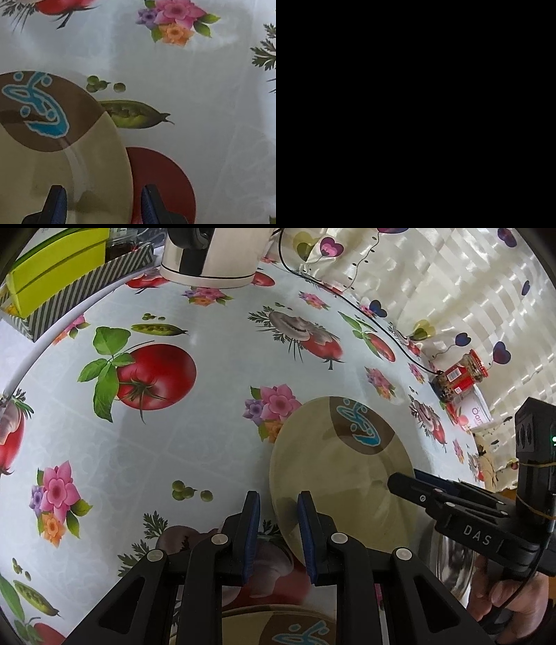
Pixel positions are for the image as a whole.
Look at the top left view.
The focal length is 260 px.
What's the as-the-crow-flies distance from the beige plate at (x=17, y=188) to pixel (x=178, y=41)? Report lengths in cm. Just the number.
14.0
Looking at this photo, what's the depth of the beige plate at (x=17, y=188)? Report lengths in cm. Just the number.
13.1
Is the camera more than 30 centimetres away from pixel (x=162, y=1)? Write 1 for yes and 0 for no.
0
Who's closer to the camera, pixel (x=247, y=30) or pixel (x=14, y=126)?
pixel (x=14, y=126)
